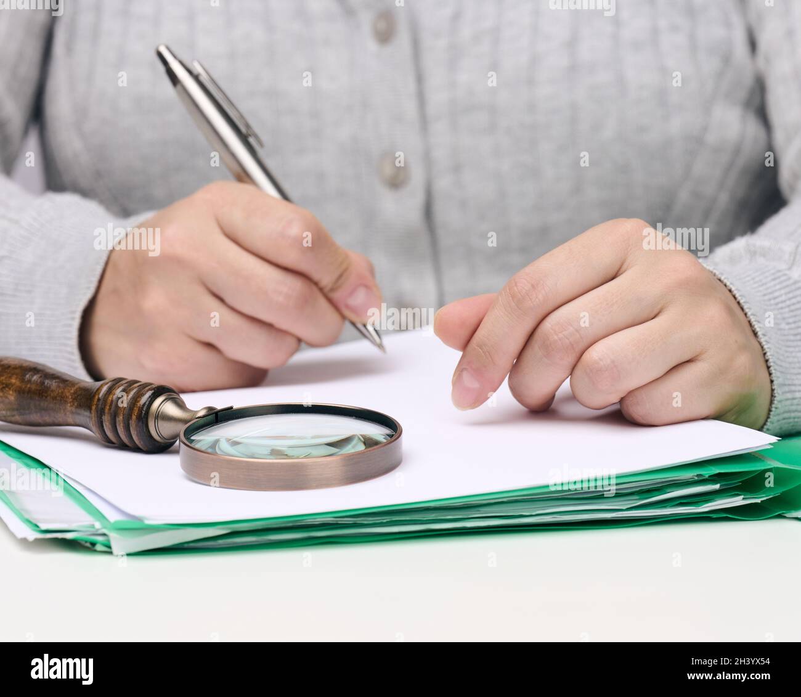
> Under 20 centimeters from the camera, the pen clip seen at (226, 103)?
No.
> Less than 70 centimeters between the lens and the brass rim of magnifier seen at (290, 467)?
Yes.
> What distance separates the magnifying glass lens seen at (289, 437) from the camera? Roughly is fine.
Approximately 36 centimeters.
